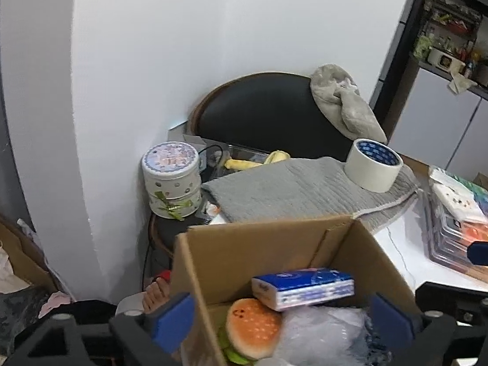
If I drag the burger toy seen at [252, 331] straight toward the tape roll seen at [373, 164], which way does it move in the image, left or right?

right

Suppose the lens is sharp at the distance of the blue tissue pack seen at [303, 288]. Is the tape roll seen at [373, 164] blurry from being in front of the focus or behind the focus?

behind the focus

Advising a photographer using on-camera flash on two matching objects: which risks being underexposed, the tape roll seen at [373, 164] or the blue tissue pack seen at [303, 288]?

the tape roll

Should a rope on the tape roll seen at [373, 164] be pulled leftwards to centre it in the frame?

yes

